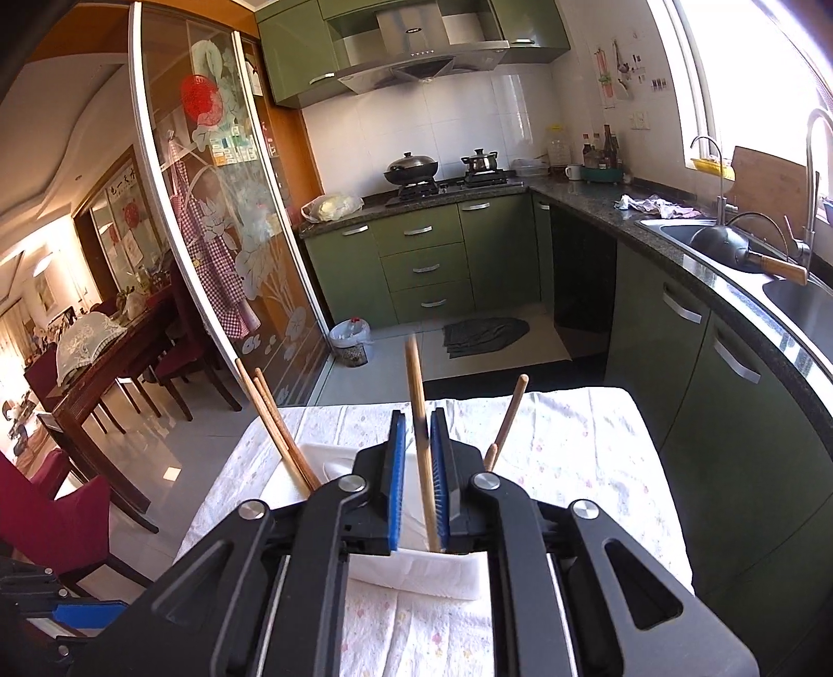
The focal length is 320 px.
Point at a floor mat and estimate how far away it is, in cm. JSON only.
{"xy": [484, 336], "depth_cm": 181.5}
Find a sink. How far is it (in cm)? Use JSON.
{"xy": [677, 227], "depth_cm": 62.4}
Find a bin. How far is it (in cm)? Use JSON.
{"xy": [352, 341], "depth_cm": 178.3}
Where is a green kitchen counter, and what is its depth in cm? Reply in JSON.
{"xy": [668, 252], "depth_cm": 50.5}
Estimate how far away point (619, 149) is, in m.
1.20
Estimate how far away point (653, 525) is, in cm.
21.0
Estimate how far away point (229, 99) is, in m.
1.01
